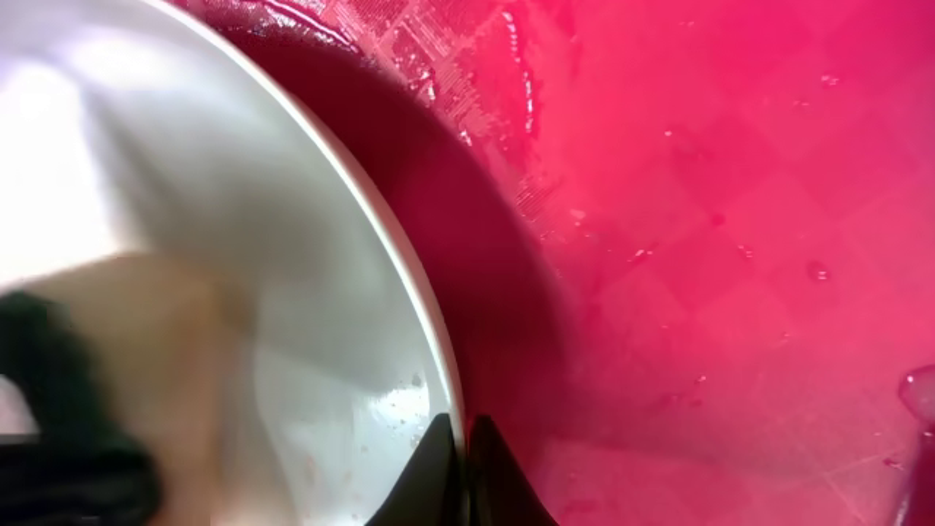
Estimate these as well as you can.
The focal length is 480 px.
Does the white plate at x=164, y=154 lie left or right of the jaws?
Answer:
Left
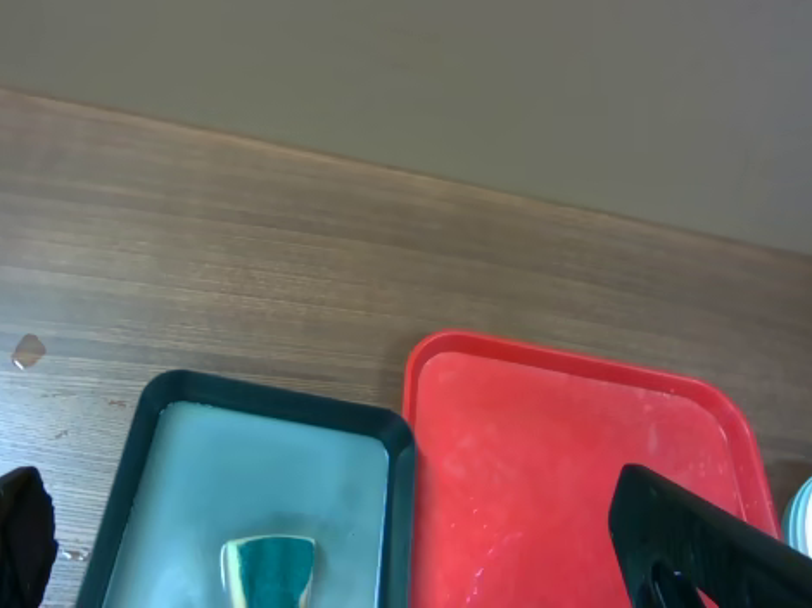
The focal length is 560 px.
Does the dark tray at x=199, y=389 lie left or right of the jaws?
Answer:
Left
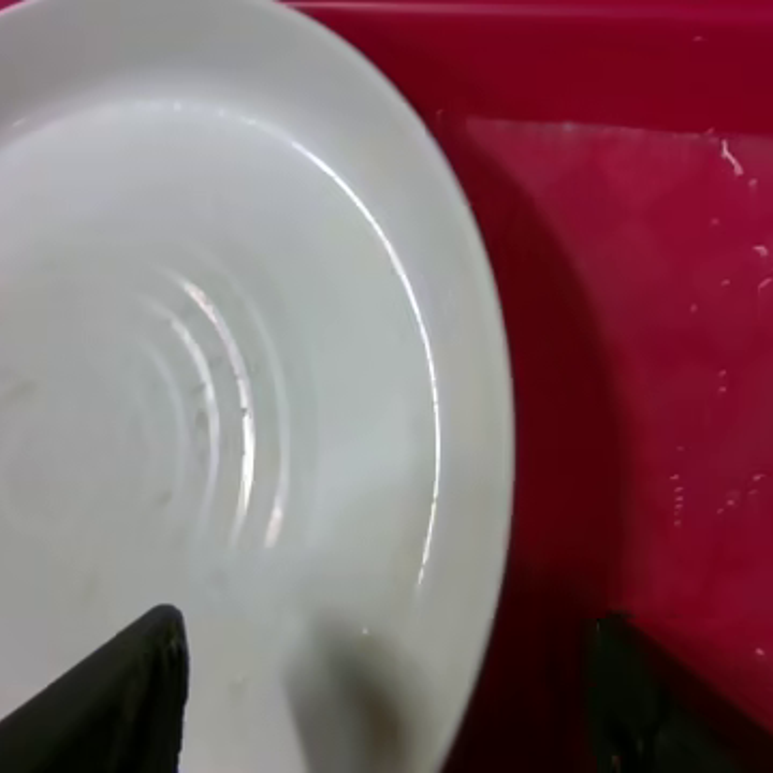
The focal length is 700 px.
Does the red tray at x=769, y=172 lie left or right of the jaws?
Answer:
Right
